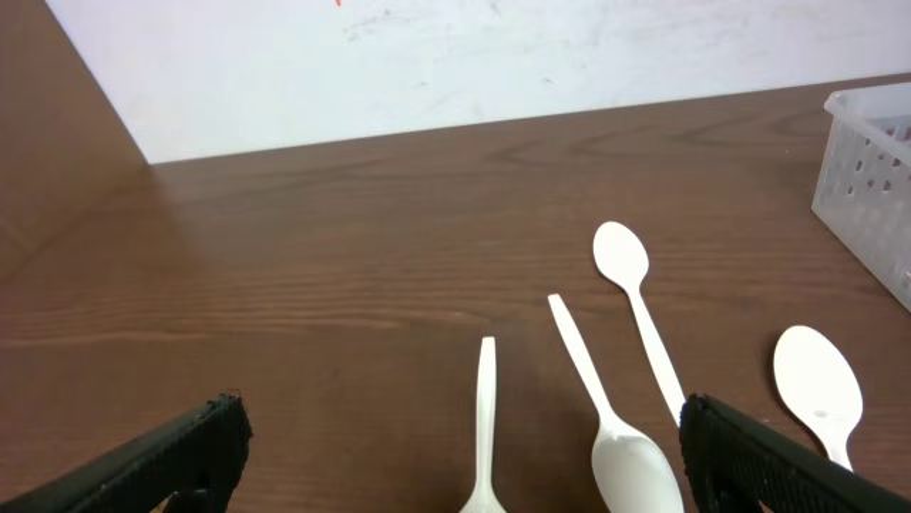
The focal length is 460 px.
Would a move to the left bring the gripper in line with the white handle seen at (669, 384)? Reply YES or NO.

NO

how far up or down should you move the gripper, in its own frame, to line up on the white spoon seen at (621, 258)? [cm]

8.2 down

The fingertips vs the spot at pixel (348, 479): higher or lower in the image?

higher

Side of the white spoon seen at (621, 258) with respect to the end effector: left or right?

right

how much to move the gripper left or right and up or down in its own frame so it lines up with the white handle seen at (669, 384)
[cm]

12.2 right / 11.0 down

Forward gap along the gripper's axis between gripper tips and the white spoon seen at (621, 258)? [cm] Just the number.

24.1

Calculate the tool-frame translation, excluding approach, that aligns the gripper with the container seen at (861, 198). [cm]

26.6 right / 2.6 down

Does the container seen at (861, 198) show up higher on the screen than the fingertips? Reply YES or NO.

YES

